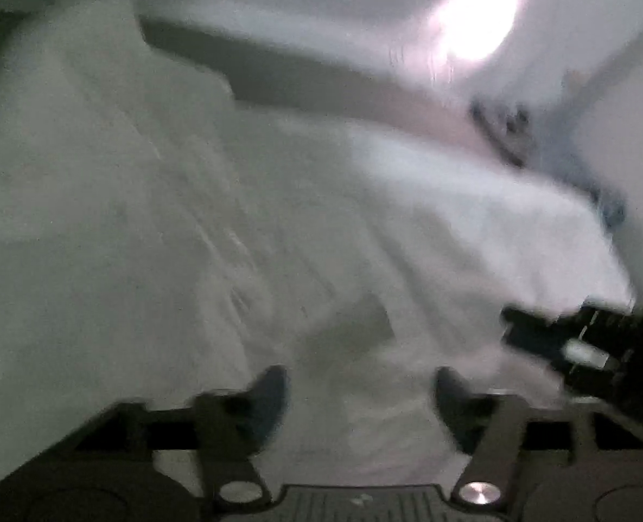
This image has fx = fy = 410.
Question: which of the spot at pixel (460, 102) and the spot at pixel (135, 394) does the camera see from farther away
Answer: The spot at pixel (460, 102).

Question: I want to know how far the spot at pixel (273, 160) is from the spot at pixel (45, 285).
Answer: Approx. 20.3 centimetres.

Question: how far is it the spot at pixel (460, 102) to the spot at pixel (135, 394)
Answer: Approx. 74.8 centimetres.

